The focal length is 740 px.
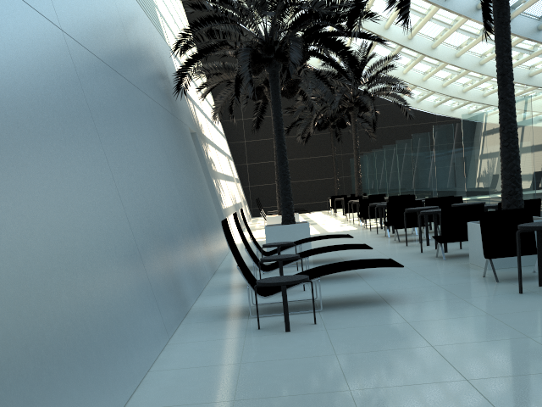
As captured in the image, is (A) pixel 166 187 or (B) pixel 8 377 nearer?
(B) pixel 8 377

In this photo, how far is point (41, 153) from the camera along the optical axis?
5.36m

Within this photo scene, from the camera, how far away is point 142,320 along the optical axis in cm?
668

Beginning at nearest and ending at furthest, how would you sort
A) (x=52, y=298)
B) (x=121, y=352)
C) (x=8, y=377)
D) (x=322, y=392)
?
(x=8, y=377), (x=52, y=298), (x=322, y=392), (x=121, y=352)

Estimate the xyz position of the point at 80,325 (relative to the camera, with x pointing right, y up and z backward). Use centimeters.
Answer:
(-127, -81, -485)

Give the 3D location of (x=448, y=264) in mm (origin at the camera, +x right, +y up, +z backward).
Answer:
(2836, -976, -11845)

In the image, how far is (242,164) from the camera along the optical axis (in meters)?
41.6

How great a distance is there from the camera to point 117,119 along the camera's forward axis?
8.94 metres

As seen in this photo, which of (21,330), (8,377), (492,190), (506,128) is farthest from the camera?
(492,190)

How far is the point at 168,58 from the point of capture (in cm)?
1979

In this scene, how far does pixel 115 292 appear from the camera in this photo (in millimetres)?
6054

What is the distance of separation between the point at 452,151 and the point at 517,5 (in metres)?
6.04

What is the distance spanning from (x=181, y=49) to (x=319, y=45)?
3.03 meters

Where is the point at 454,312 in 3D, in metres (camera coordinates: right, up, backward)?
(1.91, -1.14, -7.67)

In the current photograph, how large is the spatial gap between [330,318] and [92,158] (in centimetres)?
303

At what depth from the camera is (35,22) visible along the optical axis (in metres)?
6.56

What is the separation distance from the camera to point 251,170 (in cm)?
4157

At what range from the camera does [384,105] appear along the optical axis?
4153 centimetres

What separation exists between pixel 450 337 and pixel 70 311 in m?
3.44

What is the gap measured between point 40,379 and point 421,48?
2675cm

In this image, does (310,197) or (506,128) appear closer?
(506,128)

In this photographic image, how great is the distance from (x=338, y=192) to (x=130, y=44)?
1040 inches

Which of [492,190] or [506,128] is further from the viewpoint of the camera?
[492,190]
